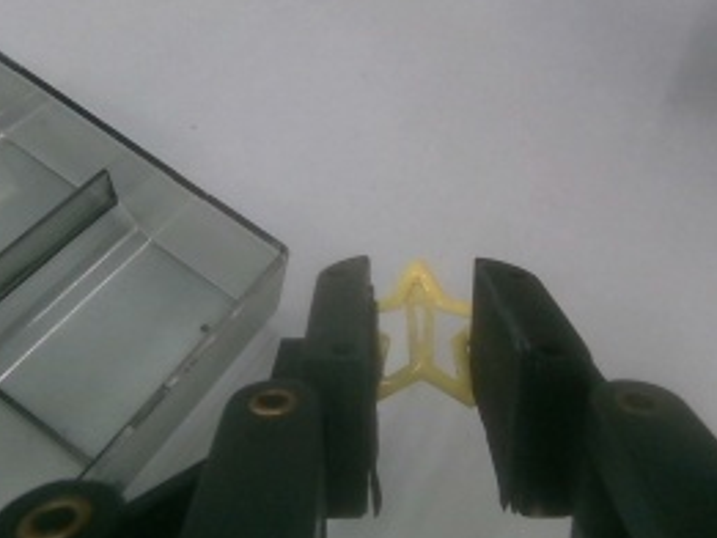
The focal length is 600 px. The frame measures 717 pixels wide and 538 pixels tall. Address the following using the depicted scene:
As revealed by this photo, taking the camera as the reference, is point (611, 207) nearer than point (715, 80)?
Yes

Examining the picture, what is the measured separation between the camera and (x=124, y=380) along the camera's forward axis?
16.5 cm

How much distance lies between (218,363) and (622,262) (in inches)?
5.96

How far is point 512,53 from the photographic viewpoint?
0.861ft

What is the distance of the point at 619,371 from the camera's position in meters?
0.20

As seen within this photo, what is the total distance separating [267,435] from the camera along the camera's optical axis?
65 millimetres

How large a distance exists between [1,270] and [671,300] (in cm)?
21.5

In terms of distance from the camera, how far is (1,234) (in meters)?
0.18

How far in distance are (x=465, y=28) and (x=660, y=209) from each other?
0.374 feet

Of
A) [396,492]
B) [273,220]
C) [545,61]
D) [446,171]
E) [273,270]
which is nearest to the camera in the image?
[273,270]

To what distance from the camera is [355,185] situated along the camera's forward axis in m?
0.21

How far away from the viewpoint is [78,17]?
22.4 centimetres

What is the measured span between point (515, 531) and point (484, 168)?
5.03 inches

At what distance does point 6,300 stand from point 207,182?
7.0 cm

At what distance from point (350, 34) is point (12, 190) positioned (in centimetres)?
14.2

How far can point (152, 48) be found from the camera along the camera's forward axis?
22.4 cm

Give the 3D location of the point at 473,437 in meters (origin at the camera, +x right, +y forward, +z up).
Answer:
(0.034, 0.177, -0.050)

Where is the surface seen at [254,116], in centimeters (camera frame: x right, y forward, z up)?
(-3.8, 21.8, 5.6)

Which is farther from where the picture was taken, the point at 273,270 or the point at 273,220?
the point at 273,220

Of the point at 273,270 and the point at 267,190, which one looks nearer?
the point at 273,270

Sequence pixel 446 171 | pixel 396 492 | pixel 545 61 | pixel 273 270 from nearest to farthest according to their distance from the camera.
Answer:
pixel 273 270, pixel 396 492, pixel 446 171, pixel 545 61

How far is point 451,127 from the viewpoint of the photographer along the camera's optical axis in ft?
0.77

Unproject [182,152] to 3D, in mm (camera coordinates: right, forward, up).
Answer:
(-60, 205, 40)
